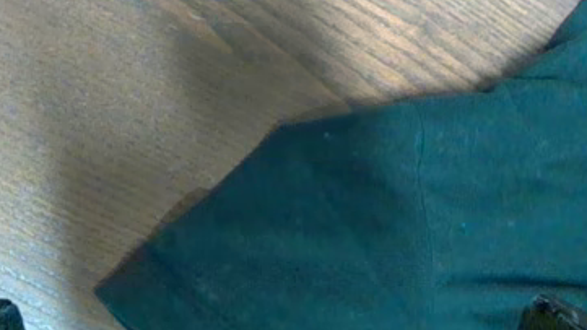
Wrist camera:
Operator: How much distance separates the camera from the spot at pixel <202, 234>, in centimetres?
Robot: 23.6 centimetres
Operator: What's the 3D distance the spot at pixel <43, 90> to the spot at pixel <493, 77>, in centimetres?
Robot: 24.7 centimetres
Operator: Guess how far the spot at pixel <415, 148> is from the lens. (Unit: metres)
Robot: 0.285 metres
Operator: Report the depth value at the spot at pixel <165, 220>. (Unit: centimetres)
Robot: 23.2 centimetres
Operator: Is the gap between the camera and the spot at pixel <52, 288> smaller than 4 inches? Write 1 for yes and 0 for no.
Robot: 0
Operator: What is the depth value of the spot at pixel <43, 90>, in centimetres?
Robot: 22.4 centimetres
